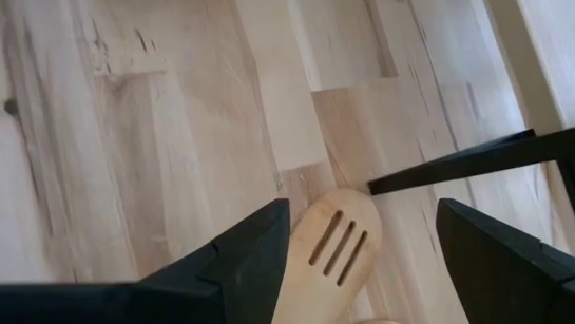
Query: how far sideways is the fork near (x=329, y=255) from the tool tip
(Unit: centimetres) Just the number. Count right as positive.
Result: -1.5
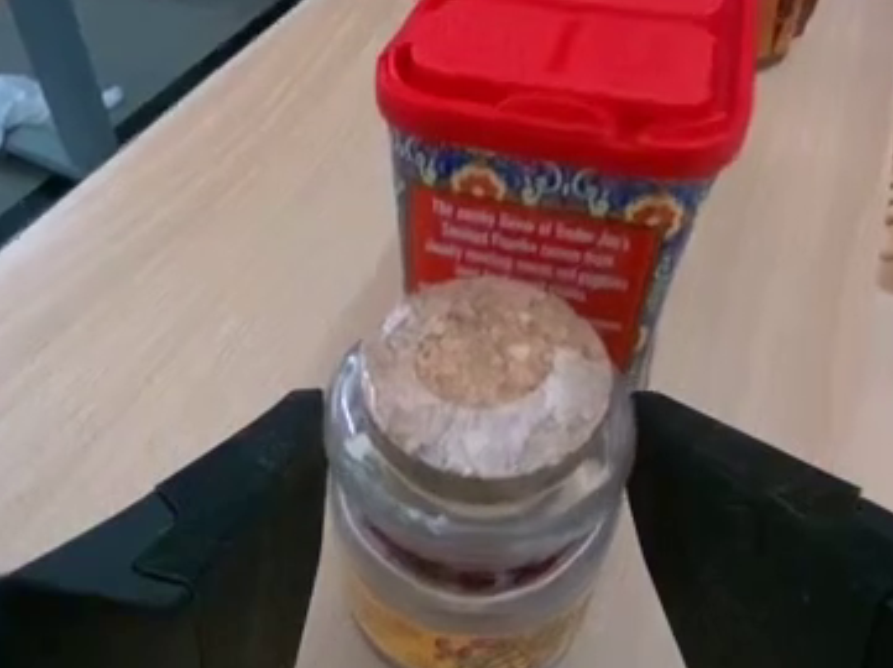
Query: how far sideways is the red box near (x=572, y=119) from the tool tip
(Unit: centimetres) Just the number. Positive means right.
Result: 1.1
